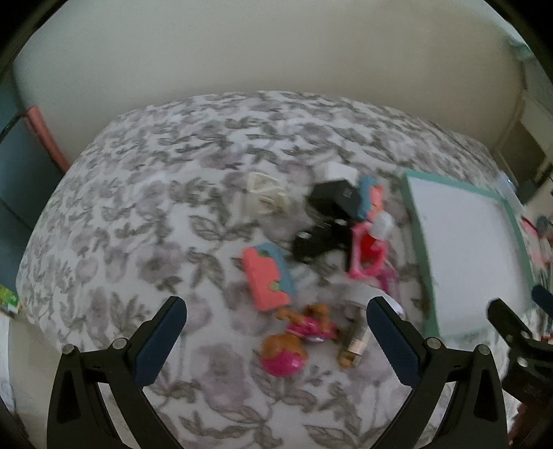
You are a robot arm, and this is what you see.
[request] need distance pixel (224, 274) to pixel (151, 138)
Give it in mm.
[reply] 397 mm
[request] Which is at a greater distance from the camera, pixel (113, 303) or pixel (151, 138)?
[reply] pixel (151, 138)
[request] How long would a straight line from pixel (337, 275) to pixel (204, 213) be? Give it in mm.
[reply] 188 mm
[request] how far away is pixel (386, 73) from the camera in this shot
Give it in mm.
[reply] 366 mm
[request] distance camera pixel (159, 400)
Give it in mm.
[reply] 158 mm
[request] Tell me the distance from the viewpoint to pixel (224, 274). Give it in mm.
[reply] 234 mm
